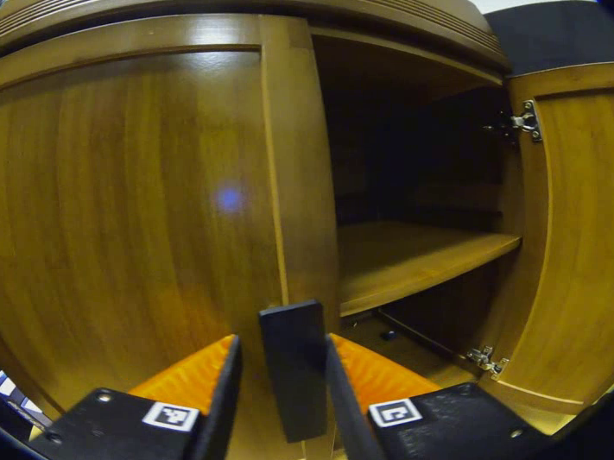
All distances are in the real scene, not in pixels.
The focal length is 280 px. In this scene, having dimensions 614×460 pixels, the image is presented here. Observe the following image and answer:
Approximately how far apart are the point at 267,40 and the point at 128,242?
0.482 ft

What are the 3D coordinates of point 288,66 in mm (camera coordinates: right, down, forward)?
(-8, -104, 130)

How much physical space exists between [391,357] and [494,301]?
232 mm

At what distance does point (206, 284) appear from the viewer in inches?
5.34

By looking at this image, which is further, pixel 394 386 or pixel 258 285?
pixel 258 285

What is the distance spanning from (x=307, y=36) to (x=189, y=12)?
76 mm

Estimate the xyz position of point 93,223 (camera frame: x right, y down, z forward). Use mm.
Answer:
(-104, -1, 106)

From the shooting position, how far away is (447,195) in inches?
13.72

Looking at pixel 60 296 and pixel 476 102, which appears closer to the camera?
pixel 60 296

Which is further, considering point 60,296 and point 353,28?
point 353,28

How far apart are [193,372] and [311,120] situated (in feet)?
0.510

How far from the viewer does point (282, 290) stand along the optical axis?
0.153 meters

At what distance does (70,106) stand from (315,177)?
143mm

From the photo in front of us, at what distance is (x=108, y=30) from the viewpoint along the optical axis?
0.080m

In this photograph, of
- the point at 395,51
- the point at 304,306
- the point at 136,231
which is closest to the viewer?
the point at 136,231

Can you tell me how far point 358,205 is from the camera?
48.4 cm

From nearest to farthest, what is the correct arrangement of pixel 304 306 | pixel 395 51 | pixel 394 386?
pixel 394 386, pixel 304 306, pixel 395 51

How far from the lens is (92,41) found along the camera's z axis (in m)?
0.078

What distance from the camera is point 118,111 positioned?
100mm

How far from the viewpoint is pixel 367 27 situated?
15.0 centimetres

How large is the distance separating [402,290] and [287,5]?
0.241 metres

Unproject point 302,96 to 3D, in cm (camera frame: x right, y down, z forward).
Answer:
(-0.1, -8.5, 13.8)

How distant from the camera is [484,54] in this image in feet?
0.610
